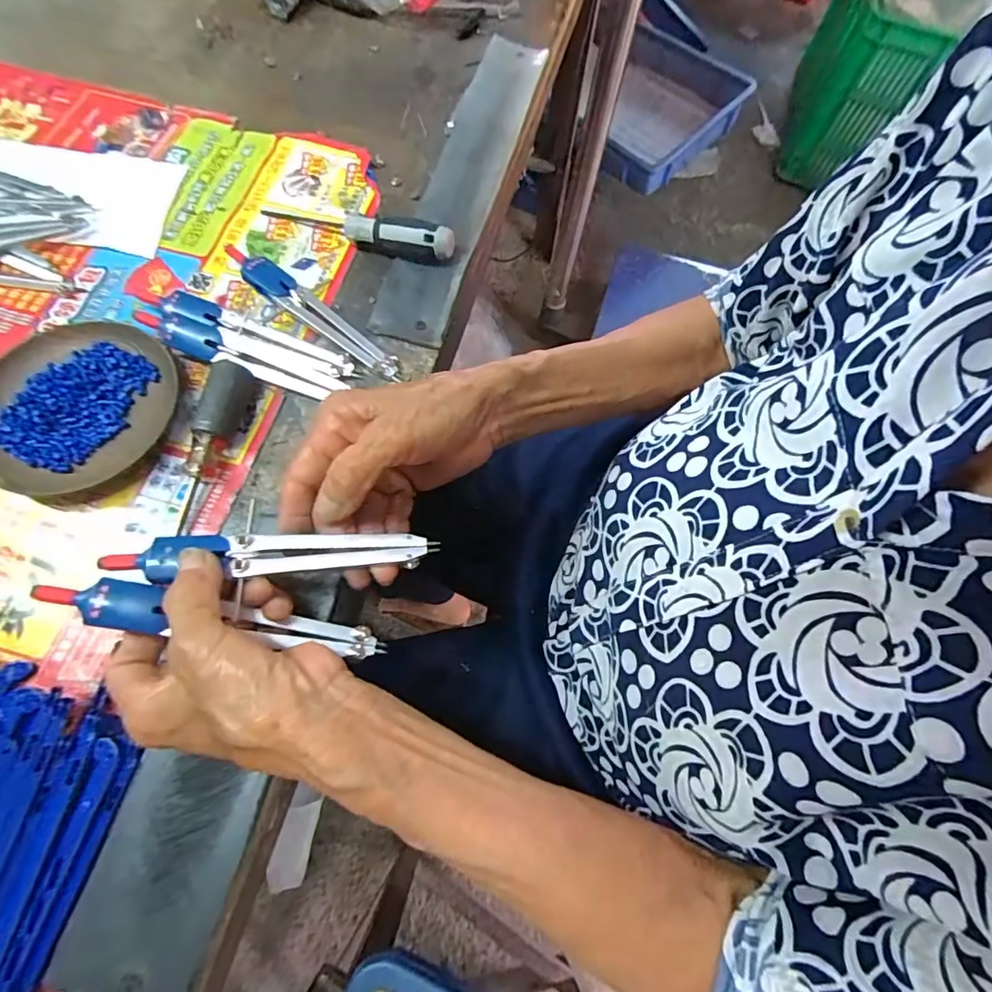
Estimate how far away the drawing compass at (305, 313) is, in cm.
35.3
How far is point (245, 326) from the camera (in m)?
0.340
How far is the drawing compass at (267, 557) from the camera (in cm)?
25.0
